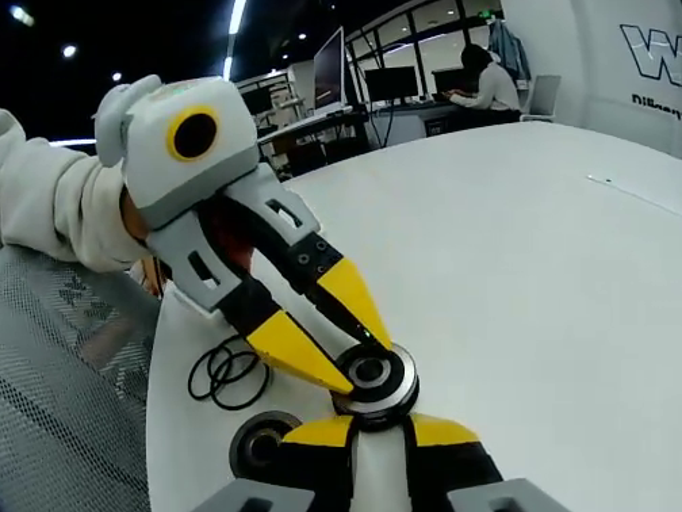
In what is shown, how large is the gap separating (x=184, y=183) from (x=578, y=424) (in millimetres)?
215

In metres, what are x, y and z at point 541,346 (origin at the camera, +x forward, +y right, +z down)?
(0.120, 0.107, 0.047)

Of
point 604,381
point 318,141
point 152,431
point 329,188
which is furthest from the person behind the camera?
point 318,141

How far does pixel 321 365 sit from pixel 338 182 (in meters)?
0.407

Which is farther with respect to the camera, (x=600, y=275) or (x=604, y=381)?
(x=600, y=275)

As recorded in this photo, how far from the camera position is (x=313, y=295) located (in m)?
0.140

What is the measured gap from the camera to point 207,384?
16.4cm

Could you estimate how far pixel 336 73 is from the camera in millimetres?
680

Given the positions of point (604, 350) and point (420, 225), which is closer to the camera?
point (604, 350)

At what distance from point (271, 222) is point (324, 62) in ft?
2.811

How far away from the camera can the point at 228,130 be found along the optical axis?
12.9 cm

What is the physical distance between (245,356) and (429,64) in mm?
4329

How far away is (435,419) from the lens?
9.3 centimetres

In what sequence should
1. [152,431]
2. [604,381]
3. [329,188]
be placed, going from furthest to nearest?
[329,188]
[152,431]
[604,381]

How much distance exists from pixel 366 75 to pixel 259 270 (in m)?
2.576

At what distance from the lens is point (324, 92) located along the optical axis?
80.0 cm

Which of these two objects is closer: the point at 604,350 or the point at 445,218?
the point at 604,350

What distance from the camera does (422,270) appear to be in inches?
8.18

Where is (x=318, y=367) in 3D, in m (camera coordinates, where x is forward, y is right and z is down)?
(0.111, -0.010, 0.045)

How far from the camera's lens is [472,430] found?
3.86 inches

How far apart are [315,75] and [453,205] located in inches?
32.95

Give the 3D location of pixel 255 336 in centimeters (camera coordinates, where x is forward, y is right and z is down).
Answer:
(11.2, -3.6, 3.3)

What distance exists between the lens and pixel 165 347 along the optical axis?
0.210m
